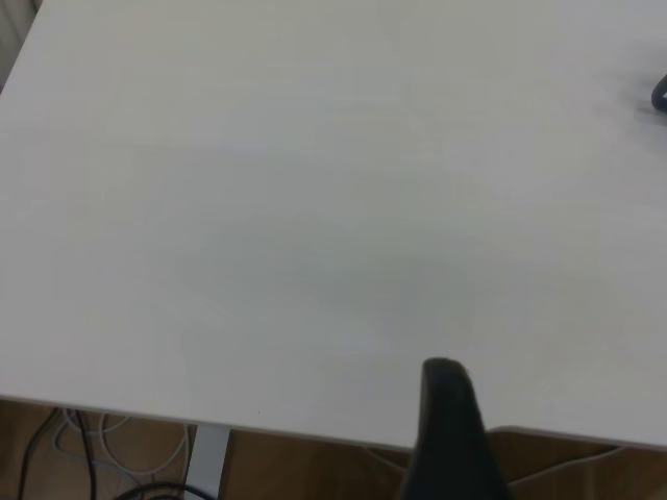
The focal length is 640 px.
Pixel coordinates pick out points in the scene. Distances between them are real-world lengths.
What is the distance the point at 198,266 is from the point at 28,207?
146mm

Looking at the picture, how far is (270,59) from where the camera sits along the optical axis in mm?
584

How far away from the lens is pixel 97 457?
1.326m

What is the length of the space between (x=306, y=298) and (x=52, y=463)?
108.4 cm

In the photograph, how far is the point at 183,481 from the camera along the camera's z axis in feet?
4.213

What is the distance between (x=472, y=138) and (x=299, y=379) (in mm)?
258

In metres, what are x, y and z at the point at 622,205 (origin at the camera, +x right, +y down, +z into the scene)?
(0.232, -0.043, 0.530)

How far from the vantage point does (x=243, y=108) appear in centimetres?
55.9

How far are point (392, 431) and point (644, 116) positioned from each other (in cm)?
36.2

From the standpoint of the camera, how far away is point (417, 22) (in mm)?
610

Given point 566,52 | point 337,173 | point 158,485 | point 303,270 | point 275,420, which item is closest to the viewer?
point 275,420

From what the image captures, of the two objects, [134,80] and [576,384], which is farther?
[134,80]

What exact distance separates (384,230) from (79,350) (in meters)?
0.244

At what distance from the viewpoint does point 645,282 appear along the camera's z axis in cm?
50.1

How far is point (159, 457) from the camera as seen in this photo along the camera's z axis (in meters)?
1.323

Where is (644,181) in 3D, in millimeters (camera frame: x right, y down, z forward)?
(255, -64, 541)

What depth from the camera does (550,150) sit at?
0.552 m

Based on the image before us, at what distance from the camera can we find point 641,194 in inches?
21.08

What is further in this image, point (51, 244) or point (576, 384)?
point (51, 244)

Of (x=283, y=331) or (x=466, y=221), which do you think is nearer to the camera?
(x=283, y=331)

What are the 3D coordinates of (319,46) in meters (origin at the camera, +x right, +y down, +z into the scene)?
(-0.020, -0.196, 0.593)

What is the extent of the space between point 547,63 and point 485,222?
0.603 feet

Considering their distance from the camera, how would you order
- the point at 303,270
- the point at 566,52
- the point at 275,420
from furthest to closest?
1. the point at 566,52
2. the point at 303,270
3. the point at 275,420
